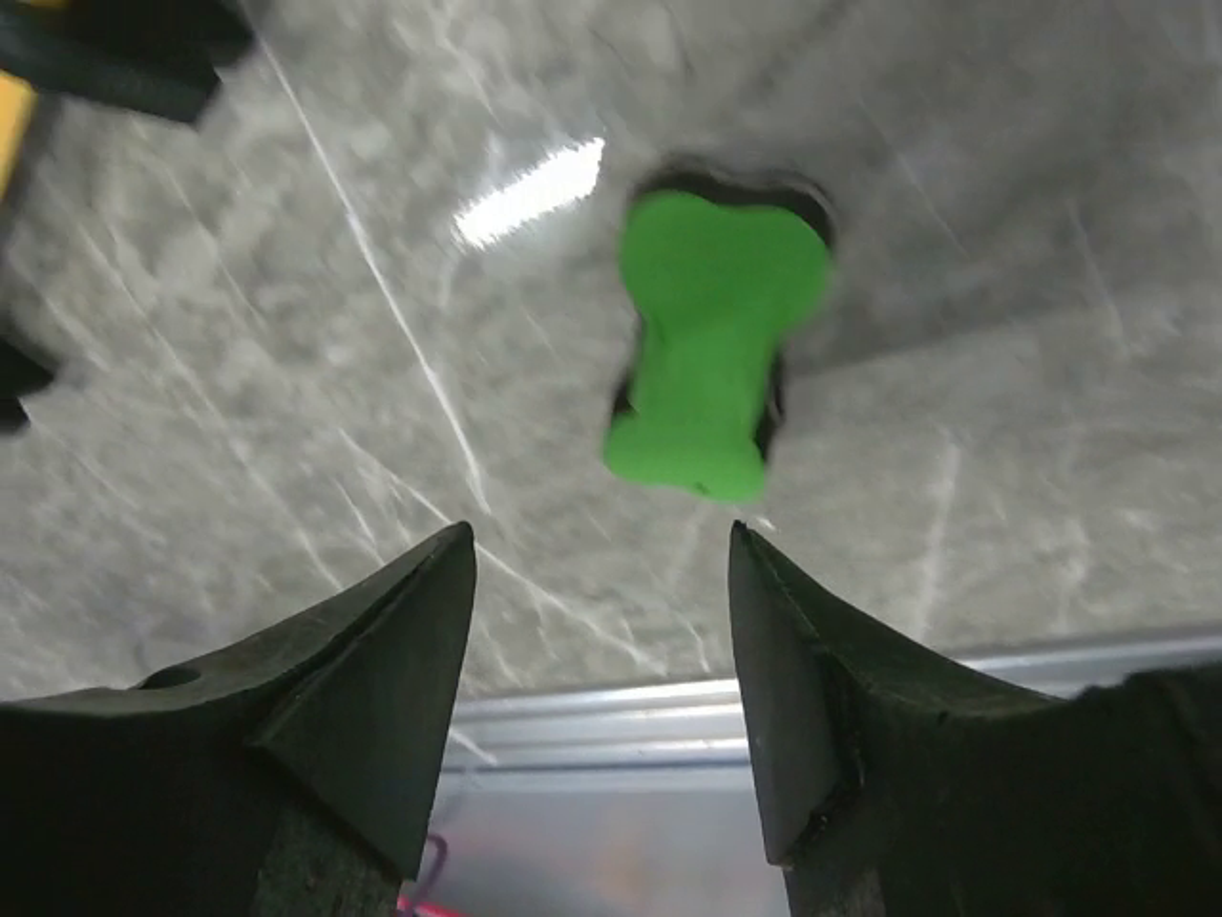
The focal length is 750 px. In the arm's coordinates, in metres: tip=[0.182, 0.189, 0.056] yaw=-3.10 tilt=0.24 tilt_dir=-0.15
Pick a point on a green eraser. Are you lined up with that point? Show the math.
Green eraser: at (711, 354)
Spot straight below the gripper: (630, 453)
Gap right in the picture ≈ 0.016 m
Gap up in the picture ≈ 0.031 m
Picture right, in the arm's axes = (cos(yaw), sin(yaw)) = (cos(-3.10), sin(-3.10)) = (-0.999, -0.042)
Picture up, in the arm's axes = (-sin(yaw), cos(yaw)) = (0.042, -0.999)
Move = gap right * picture right + gap up * picture up = 0.016 * (-0.999, -0.042) + 0.031 * (0.042, -0.999) = (-0.015, -0.032) m
Target = tip + move = (0.182, 0.189) + (-0.015, -0.032) = (0.167, 0.157) m
Distance to move = sqrt((-0.015)^2 + (-0.032)^2) = 0.035 m
Lined up (within 0.02 m)? 0.035 >= 0.02, so no
